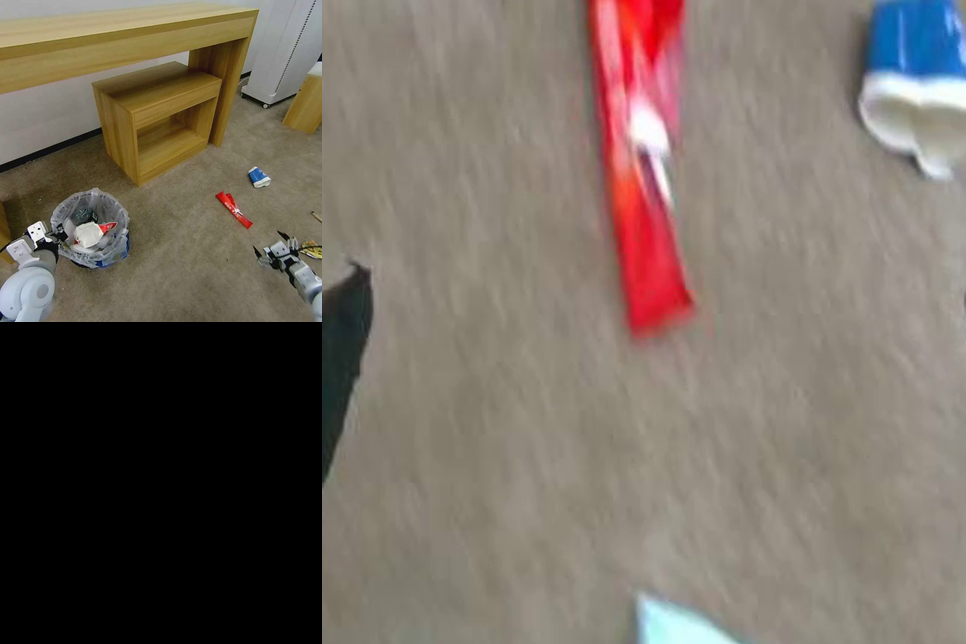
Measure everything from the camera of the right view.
Estimate the distance between the camera and the blue-white cup at column 923, row 67. Roughly is fine. Answer: About 0.56 m.
What's the depth to the surface at column 864, row 338? Roughly is fine. Answer: About 0.49 m.
Need to know the nearer one: the surface at column 921, row 363 or the red wrapper at column 638, row 122. Answer: The red wrapper at column 638, row 122.
From the camera's viewpoint, is the surface at column 877, row 167 closer in than the surface at column 711, row 447? Reply YES or NO. Answer: NO.
